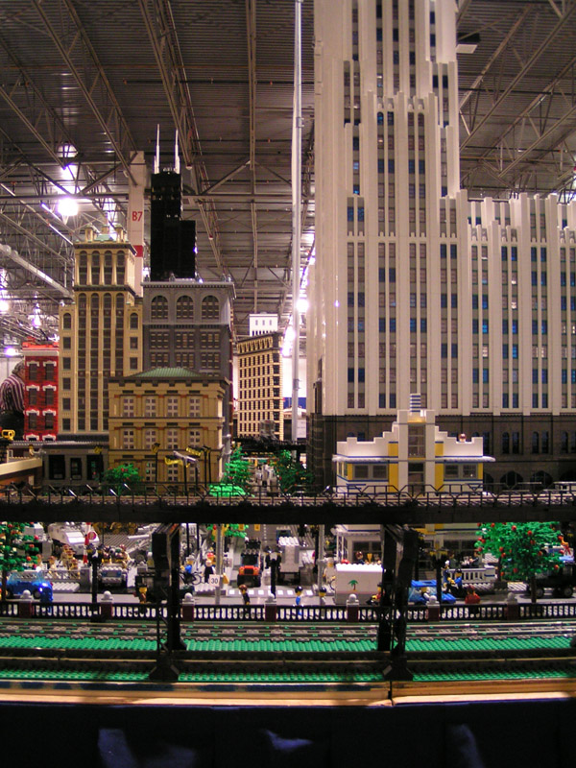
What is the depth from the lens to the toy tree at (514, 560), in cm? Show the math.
Edges: (477, 542), (562, 542)
Physical size across the view ≈ 12.7 cm
Apparent size = 562 - 477 = 85 px
Focal length ≈ 840 px
Distance from the camera = focal length * physical size / apparent size = 840 * 12.7 / 85 = 125.5 cm
